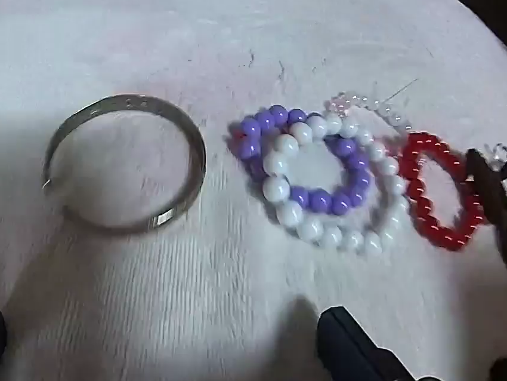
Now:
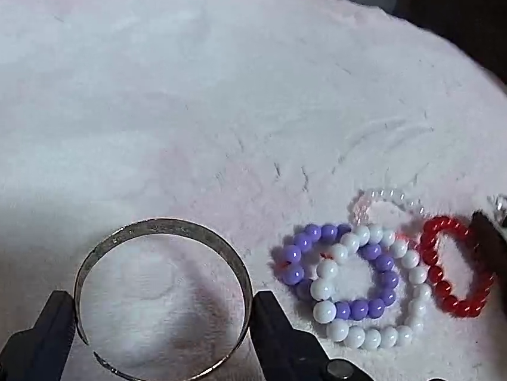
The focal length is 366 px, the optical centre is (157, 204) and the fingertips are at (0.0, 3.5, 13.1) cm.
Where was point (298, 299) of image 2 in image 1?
[251, 177]
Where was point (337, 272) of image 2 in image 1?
[296, 151]
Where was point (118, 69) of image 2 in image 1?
out of view
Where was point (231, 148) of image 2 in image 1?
[210, 34]
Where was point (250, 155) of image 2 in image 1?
[228, 42]
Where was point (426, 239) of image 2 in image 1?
[408, 150]
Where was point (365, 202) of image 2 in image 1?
[343, 102]
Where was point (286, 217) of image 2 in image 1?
[252, 98]
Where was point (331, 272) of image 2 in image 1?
[289, 149]
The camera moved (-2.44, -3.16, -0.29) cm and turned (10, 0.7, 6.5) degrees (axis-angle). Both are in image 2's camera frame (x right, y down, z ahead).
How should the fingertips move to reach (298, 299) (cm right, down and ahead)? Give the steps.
Same point in image 1: (251, 177)
Lens distortion: too large to triangulate
Depth by eye ≈ 14.7 cm
Right of the camera ≈ 6.1 cm
Down from the camera ≈ 4.2 cm
From the fingertips = (right, down, depth) - fingertips = (6.1, 4.2, 14.7) - (0.0, 3.5, 13.1) = (6.1, 0.7, 1.6) cm
Would closing now pinch that exact spot? no
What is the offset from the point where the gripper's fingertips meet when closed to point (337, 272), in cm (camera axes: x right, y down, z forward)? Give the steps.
Same point in image 1: (296, 151)
Lens distortion: too large to triangulate
Depth by eye ≈ 14.2 cm
Right of the camera ≈ 7.7 cm
Down from the camera ≈ 2.9 cm
From the fingertips = (right, down, depth) - fingertips = (7.7, 2.9, 14.2) - (0.0, 3.5, 13.1) = (7.7, -0.6, 1.1) cm
Would closing now pinch that exact spot? no
